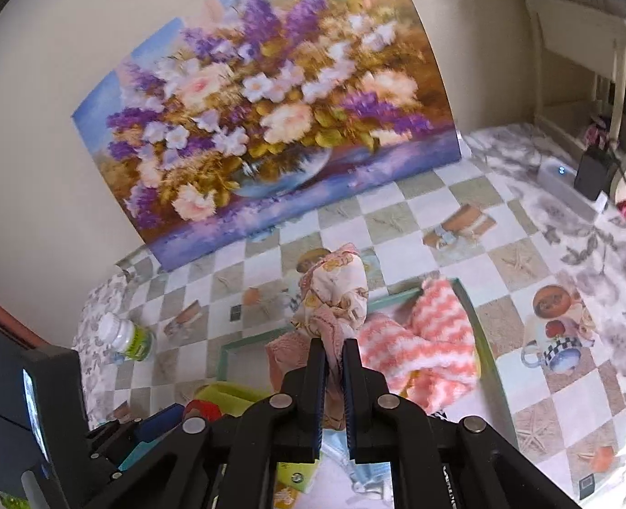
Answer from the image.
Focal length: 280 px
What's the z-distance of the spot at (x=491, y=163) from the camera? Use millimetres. 368 mm
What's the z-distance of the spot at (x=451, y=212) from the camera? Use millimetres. 343 mm
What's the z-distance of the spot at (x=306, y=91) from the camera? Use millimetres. 350 mm
